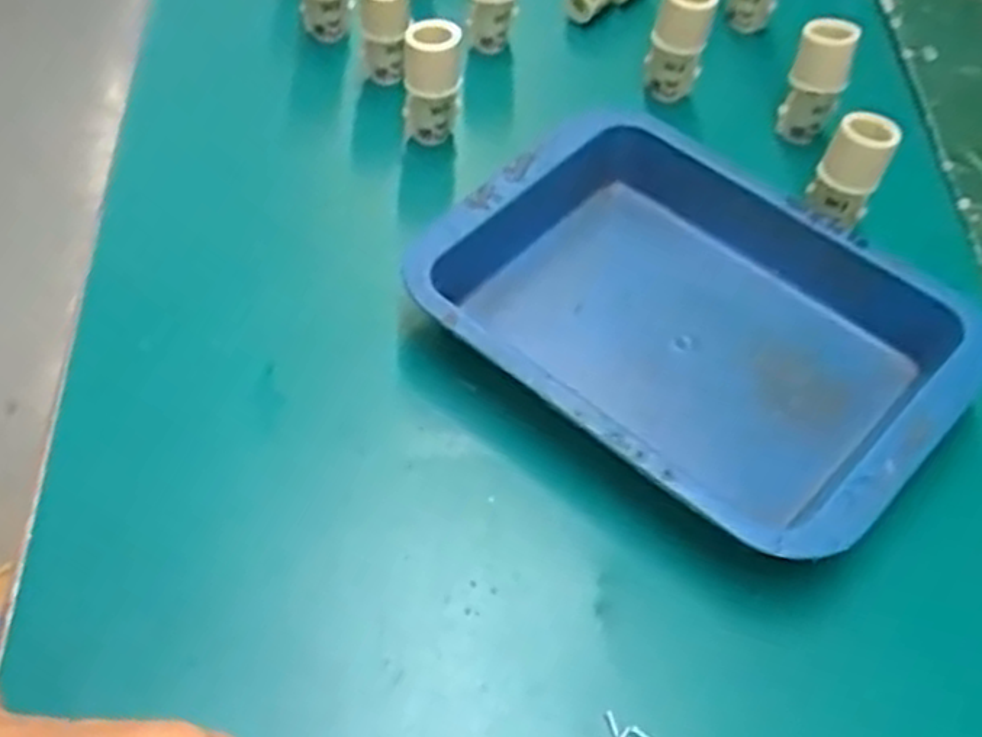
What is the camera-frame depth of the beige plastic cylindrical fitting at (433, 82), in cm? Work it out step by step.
Opposite edges: (434, 18), (431, 147)
Physical size across the view ≈ 4.6 cm
Size in pixels = √((434 − 431)² + (147 − 18)²) = 129 px
Focal length ≈ 1020 px
Distance from the camera = focal length × physical size ÷ size in pixels = 1020 × 4.6 ÷ 129 = 36.4 cm
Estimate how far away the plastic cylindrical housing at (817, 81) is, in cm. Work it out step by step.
Opposite edges: (836, 18), (797, 144)
Physical size across the view ≈ 4.8 cm
Size in pixels = √((836 − 797)² + (144 − 18)²) = 132 px
Distance from the camera = focal length × physical size ÷ size in pixels = 1020 × 4.8 ÷ 132 = 37.1 cm
